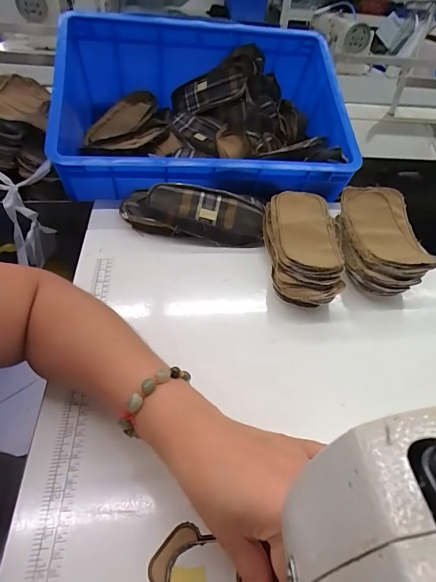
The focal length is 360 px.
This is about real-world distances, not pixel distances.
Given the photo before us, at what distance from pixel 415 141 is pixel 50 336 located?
103.2 cm

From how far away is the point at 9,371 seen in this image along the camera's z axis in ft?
2.340

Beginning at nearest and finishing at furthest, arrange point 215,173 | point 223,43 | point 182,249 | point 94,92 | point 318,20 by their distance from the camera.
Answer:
point 182,249 < point 215,173 < point 223,43 < point 94,92 < point 318,20

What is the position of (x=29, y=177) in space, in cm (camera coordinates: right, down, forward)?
(-30.9, -18.6, 59.2)

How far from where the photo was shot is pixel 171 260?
19.87 inches

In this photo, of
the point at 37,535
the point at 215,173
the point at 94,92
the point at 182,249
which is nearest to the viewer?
the point at 37,535

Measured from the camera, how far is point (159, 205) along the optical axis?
0.534 meters

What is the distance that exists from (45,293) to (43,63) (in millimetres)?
712

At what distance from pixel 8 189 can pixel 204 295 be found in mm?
377

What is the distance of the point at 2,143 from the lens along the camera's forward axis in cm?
57.5

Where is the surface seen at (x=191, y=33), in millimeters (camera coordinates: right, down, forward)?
(-52, -494, 704)

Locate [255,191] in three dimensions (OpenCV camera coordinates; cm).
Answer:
(6.7, -17.8, 64.8)

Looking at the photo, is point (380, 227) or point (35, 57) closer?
point (380, 227)

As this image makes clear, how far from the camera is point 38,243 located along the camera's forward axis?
0.622m

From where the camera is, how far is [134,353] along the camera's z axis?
0.970ft

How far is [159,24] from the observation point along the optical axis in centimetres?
68.2

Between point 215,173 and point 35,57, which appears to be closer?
point 215,173

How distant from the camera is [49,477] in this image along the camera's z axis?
28.3cm

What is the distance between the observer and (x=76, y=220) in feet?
2.079

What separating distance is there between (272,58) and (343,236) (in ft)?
1.528

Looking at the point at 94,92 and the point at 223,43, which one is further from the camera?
the point at 94,92

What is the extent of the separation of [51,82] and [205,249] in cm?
58.6

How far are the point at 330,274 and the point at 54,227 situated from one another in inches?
18.72
